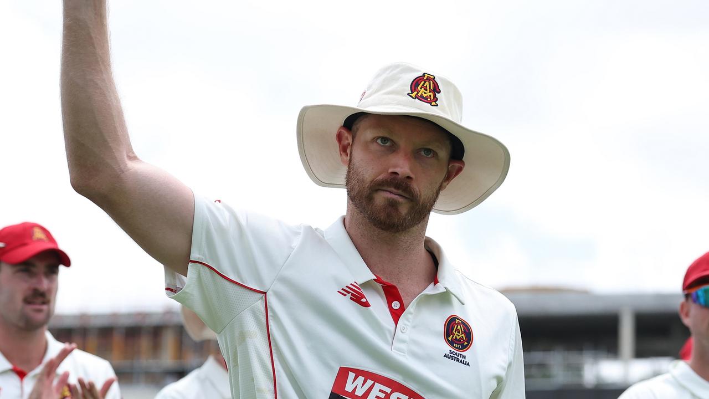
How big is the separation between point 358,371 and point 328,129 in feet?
4.66

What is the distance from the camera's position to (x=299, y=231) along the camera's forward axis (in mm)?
5777

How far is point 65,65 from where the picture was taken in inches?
180

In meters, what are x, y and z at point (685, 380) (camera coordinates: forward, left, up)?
(9.29, -1.71, -0.94)

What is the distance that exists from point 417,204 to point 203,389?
250 inches

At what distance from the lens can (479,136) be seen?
6219mm

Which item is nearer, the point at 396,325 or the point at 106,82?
the point at 106,82

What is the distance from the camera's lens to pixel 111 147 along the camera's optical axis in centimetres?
465

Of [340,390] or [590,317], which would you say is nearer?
[340,390]

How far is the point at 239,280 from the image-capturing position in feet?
17.2

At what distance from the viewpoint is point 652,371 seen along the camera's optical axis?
148 feet

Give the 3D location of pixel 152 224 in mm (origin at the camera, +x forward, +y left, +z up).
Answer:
(4887, 550, -67)

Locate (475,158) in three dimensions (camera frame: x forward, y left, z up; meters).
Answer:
(6.64, -0.45, 0.15)

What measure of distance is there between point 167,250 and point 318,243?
0.88 m

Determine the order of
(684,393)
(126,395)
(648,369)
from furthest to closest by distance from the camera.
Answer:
1. (126,395)
2. (648,369)
3. (684,393)

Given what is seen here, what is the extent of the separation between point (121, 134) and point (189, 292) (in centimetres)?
60

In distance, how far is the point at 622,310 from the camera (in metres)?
59.4

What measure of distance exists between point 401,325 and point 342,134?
1018mm

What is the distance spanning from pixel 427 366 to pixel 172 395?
645 centimetres

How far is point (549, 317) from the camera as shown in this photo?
63.3 m

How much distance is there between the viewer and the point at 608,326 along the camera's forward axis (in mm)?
67000

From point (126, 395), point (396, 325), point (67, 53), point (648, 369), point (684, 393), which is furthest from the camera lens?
point (126, 395)
